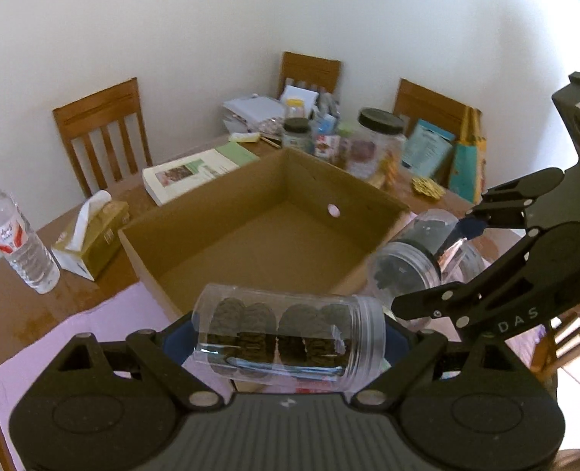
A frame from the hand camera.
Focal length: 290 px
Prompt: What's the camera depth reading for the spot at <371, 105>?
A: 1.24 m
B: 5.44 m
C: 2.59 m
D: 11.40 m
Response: A

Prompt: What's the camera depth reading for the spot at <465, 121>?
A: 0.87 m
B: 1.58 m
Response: A

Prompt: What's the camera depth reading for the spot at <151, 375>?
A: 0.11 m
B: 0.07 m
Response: B

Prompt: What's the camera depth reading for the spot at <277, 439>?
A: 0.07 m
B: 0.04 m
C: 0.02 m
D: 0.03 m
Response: B

